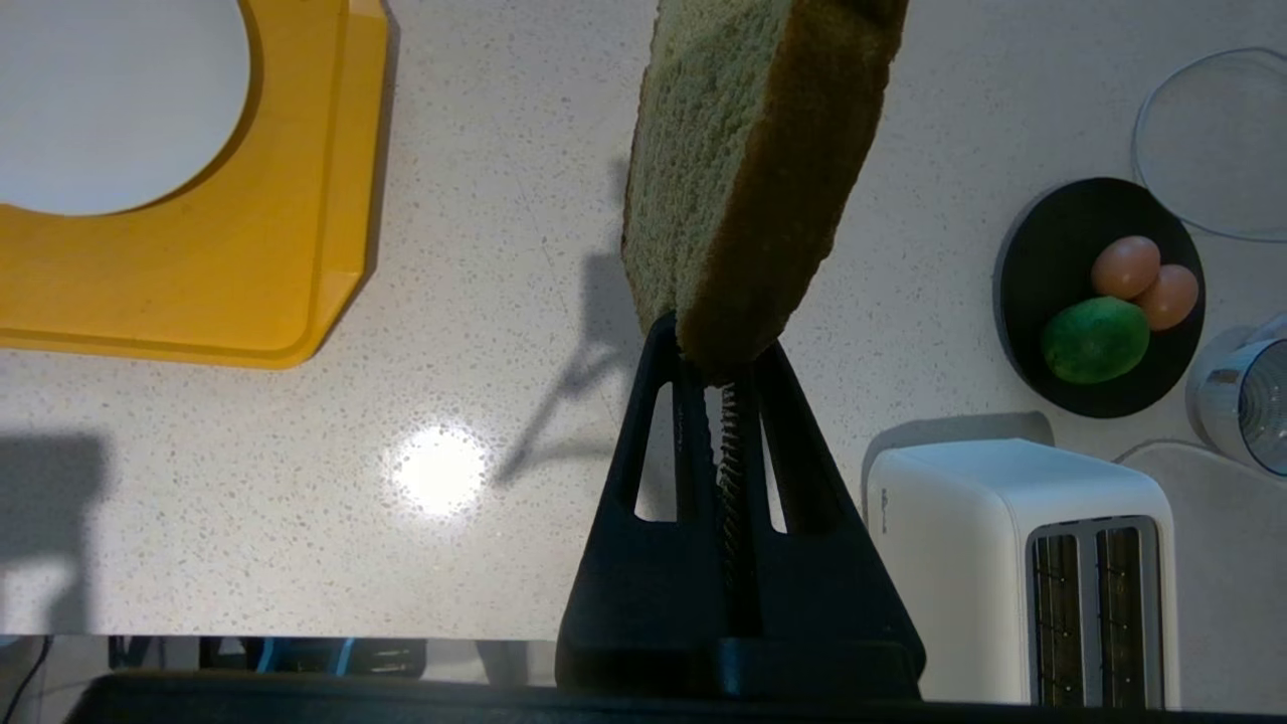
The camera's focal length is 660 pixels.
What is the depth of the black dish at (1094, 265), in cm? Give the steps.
Actual size ~ 20.3 cm
Endpoints: (1084, 179), (1114, 417)
Apparent size = sqrt((1114 - 1084)**2 + (417 - 179)**2) = 240 px
Depth = focal length * actual size / apparent size = 660 * 20.3 / 240 = 55.8 cm
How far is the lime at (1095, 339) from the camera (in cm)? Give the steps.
Actual size ~ 6.5 cm
Endpoints: (1079, 302), (1112, 380)
Apparent size = sqrt((1112 - 1079)**2 + (380 - 302)**2) = 85 px
Depth = focal length * actual size / apparent size = 660 * 6.5 / 85 = 50.5 cm
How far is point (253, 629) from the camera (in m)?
0.437
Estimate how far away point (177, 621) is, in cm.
42.7
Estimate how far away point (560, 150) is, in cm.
47.6
